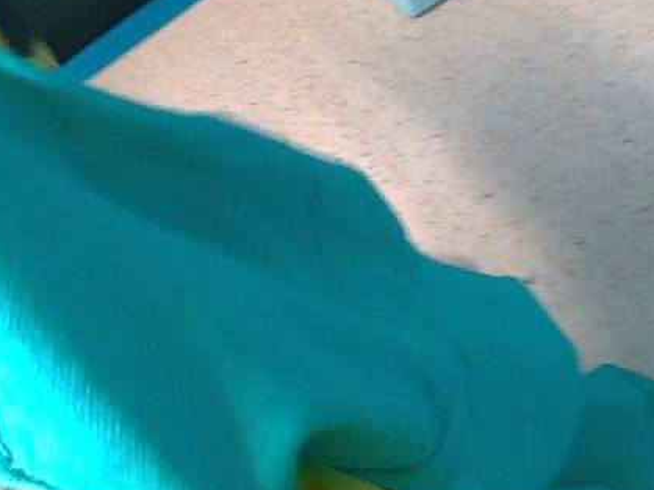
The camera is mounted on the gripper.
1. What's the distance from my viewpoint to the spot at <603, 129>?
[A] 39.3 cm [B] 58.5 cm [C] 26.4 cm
A
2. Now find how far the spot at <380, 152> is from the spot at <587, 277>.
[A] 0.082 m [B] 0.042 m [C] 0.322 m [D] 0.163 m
D
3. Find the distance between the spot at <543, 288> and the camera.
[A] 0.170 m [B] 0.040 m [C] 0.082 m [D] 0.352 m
D
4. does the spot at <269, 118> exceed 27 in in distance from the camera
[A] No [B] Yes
A
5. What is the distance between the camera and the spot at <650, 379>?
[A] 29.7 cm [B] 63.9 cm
A
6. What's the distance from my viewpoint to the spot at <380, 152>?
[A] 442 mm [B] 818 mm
A
